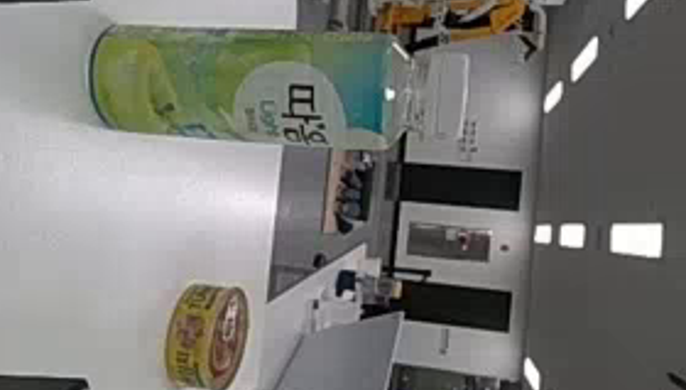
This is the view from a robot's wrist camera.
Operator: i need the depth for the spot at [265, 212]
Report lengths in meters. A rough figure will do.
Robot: 0.55 m.
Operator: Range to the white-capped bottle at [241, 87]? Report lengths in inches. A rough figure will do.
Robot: 10 in.
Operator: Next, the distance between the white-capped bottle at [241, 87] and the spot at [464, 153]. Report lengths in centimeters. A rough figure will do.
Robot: 1058 cm.
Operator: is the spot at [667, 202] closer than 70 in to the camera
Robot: No.
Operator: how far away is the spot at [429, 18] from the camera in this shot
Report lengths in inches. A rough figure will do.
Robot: 243 in.
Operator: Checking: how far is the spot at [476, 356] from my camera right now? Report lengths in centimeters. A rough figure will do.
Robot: 1032 cm.
